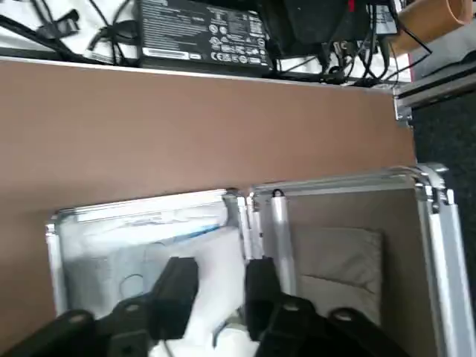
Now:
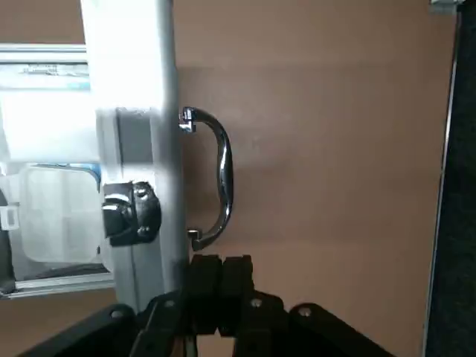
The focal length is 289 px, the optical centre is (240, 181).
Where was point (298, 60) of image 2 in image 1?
[322, 169]
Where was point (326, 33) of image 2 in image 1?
[338, 145]
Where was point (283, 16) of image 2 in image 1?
[308, 134]
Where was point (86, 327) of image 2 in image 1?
on the gripper
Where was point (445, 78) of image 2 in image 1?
hidden
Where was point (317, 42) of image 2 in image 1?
[333, 152]
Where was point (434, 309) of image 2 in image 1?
out of view
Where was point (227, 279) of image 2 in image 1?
on the gripper
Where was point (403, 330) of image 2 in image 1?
out of view
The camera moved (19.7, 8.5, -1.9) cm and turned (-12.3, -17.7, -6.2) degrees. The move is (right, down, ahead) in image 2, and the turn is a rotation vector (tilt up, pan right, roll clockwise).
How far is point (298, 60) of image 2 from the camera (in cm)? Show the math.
Same point in image 1: (322, 169)
Lens distortion: small
Without the rotation = (322, 169) rotated by (12.3, 17.7, 6.2) degrees = (441, 114)
Shift in x = 441 - 298 = 143 px
Pixels from centre = 441 - 240 = 201 px
Depth = (focal length × move right - pixels from centre × move ahead) / shift = (289 × 19.7 - 201 × (-1.9)) / 143 = (5693.3 - (-381.9)) / 143 = 6075.2 / 143 = 42.5 cm
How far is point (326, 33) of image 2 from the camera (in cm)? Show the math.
Same point in image 1: (338, 145)
Lens distortion: small
Without the rotation = (338, 145) rotated by (12.3, 17.7, 6.2) degrees = (471, 85)
Shift in x = 471 - 326 = 145 px
Pixels from centre = 471 - 240 = 231 px
Depth = (focal length × move right - pixels from centre × move ahead) / shift = (289 × 19.7 - 231 × (-1.9)) / 145 = (5693.3 - (-438.9)) / 145 = 6132.2 / 145 = 42.3 cm
